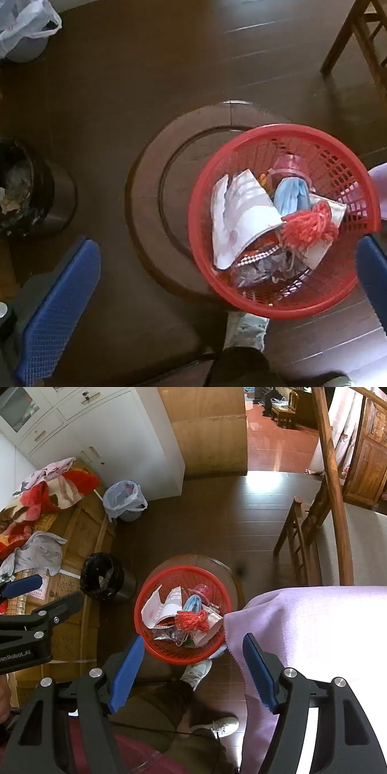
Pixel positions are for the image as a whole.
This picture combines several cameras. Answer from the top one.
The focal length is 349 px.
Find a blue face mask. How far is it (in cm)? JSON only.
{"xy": [293, 194], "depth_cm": 38.5}
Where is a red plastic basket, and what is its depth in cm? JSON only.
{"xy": [198, 228], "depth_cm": 33.9}
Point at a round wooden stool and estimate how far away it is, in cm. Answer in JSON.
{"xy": [148, 189], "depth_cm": 53.2}
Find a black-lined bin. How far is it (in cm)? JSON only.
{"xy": [7, 186], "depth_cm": 81.9}
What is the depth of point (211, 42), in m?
1.08
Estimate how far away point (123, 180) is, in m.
0.93
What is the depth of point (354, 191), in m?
0.38
